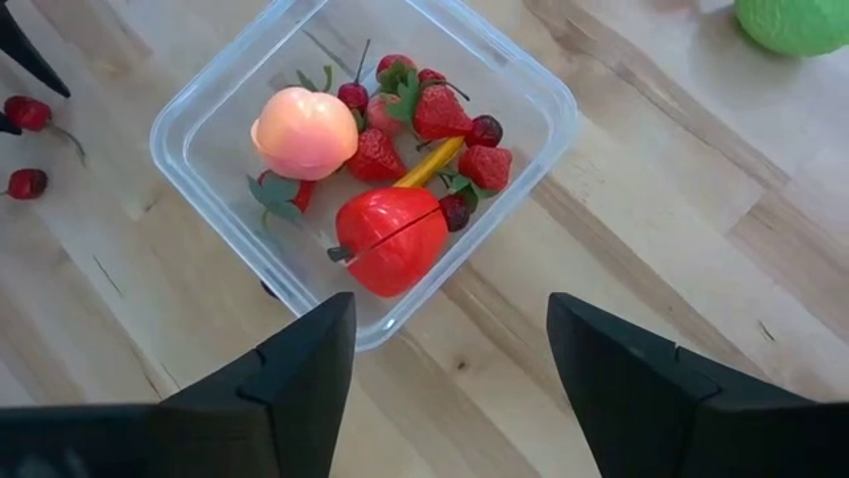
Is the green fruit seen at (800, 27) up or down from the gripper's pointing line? up
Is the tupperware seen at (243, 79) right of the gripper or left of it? left
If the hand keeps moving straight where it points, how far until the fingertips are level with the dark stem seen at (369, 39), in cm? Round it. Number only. 23
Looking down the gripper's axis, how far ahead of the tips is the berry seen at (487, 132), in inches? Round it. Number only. 7
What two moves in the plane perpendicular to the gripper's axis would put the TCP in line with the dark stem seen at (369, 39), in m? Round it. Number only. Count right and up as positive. (-0.05, 0.08)
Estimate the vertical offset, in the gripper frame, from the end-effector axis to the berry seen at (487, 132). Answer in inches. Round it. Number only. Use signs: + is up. 1
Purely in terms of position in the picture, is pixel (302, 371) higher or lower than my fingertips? lower
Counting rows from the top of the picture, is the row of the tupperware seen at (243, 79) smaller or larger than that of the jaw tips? smaller
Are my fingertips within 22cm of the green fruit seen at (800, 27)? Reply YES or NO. NO
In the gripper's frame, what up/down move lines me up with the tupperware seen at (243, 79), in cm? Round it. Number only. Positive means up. 5
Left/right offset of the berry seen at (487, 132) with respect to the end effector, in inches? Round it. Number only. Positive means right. 1
